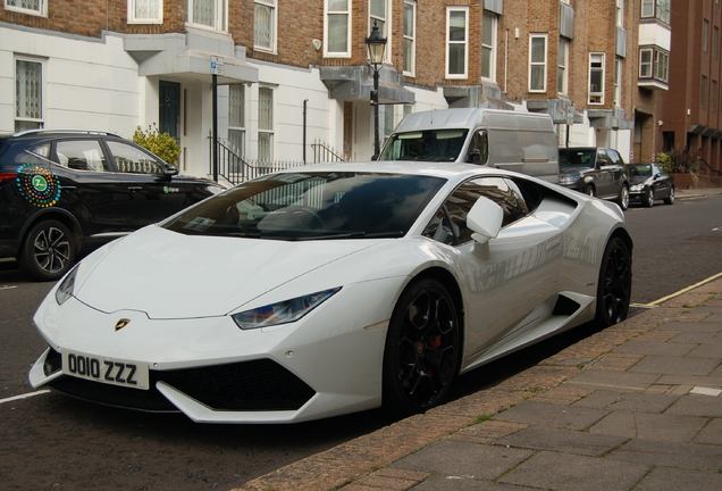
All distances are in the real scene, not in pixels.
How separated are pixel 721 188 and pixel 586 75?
13330 millimetres

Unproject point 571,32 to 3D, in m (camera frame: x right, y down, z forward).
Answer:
(9.73, -9.83, 39.78)

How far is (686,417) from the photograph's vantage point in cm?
399

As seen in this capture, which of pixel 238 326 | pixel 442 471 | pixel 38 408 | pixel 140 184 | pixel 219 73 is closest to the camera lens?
pixel 442 471

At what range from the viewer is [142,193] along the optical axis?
443 inches

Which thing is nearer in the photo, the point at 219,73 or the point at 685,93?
the point at 219,73

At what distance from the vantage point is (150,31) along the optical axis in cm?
1805

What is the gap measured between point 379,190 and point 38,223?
6.31 m

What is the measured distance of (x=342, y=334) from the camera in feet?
13.1

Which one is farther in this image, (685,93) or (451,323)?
(685,93)

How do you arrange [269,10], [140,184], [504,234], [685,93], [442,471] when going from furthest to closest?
[685,93], [269,10], [140,184], [504,234], [442,471]

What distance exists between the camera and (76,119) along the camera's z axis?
16891mm

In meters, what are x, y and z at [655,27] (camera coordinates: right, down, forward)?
(17.30, -12.76, 50.56)

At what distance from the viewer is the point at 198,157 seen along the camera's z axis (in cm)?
1964

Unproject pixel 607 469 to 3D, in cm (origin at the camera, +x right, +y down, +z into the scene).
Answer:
(92, 84, 321)

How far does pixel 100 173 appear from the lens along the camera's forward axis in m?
10.8

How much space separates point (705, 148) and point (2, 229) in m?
58.6

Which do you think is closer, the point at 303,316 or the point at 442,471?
the point at 442,471

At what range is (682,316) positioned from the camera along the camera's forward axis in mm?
6777

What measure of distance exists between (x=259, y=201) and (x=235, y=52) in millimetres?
15509

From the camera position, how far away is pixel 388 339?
421 cm

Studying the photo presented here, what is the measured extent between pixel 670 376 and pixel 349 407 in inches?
77.2

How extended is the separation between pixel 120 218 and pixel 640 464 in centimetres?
881
